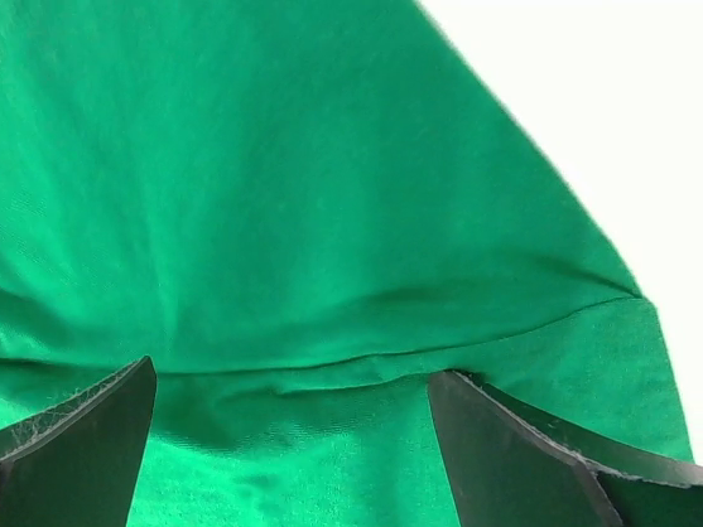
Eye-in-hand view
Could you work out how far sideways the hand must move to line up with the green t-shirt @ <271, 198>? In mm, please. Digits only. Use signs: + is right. -4
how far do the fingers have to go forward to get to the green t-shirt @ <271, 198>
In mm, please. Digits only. 26
